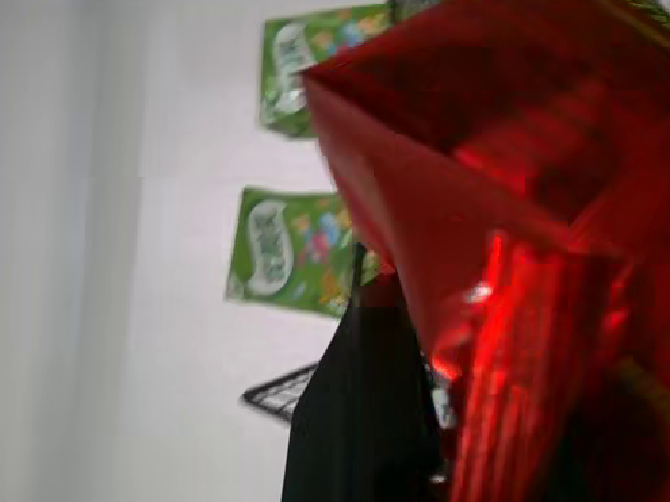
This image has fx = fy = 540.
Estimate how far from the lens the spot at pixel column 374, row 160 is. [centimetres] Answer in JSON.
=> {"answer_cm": 7.2}
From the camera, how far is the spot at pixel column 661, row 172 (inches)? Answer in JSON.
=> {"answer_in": 3.4}
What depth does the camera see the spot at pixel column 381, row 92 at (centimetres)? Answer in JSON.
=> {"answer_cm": 7.8}
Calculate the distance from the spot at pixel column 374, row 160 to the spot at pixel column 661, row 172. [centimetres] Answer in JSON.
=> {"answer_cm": 5.1}
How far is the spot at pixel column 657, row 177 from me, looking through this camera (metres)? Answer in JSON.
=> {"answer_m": 0.086}
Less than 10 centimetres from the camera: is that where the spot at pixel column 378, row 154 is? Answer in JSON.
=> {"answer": true}
